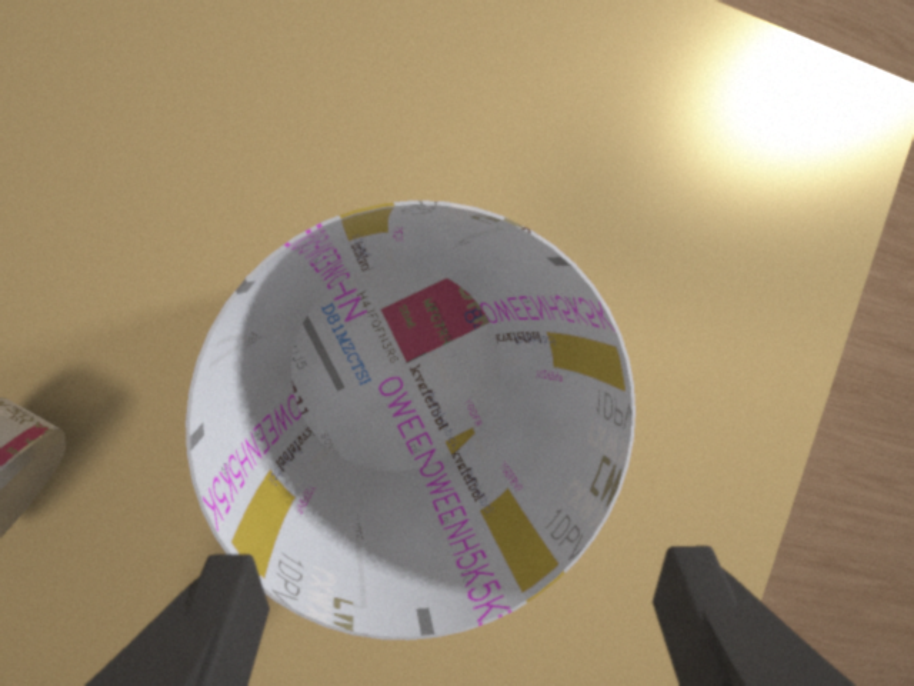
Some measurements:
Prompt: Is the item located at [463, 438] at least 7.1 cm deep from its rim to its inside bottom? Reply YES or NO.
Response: YES

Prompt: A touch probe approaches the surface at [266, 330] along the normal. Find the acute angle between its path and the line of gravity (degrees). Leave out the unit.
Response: 75

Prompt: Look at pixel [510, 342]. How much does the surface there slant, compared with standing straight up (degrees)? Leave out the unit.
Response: 23

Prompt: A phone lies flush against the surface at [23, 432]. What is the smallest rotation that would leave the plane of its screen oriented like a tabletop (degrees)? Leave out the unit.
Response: 82

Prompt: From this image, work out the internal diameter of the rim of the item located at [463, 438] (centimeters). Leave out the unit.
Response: 15.4

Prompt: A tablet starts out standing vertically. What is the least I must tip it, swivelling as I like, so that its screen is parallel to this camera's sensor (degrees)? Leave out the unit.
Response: 77

